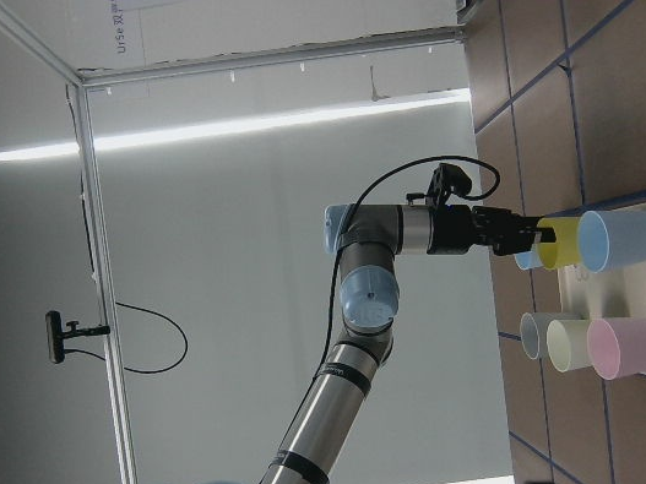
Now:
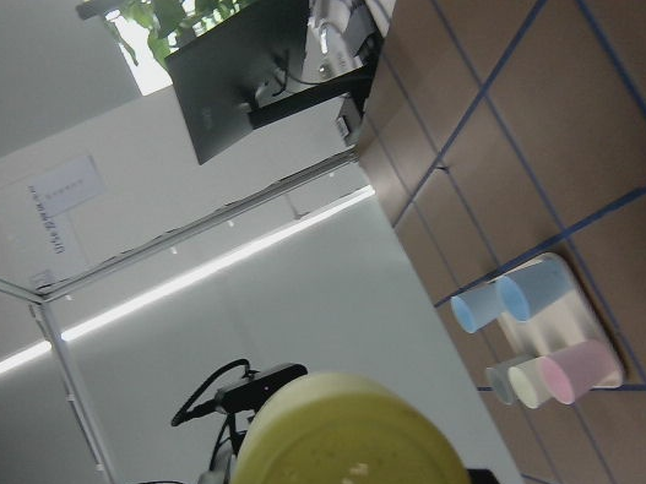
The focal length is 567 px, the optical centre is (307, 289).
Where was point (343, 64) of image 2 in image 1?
out of view
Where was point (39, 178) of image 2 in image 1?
out of view
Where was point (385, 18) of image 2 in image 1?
out of view
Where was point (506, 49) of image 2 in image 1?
out of view
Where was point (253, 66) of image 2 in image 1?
out of view
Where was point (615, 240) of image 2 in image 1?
out of view
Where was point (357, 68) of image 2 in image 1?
out of view
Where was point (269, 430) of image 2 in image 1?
moved
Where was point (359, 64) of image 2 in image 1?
out of view
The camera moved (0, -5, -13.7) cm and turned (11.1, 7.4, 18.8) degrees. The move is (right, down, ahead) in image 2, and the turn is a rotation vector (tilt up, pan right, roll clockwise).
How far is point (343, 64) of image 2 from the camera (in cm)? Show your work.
In image 1: out of view, so can't triangulate
Depth ≈ 125.8 cm
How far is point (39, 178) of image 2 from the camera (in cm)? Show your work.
In image 1: out of view, so can't triangulate
Depth ≈ 237.8 cm
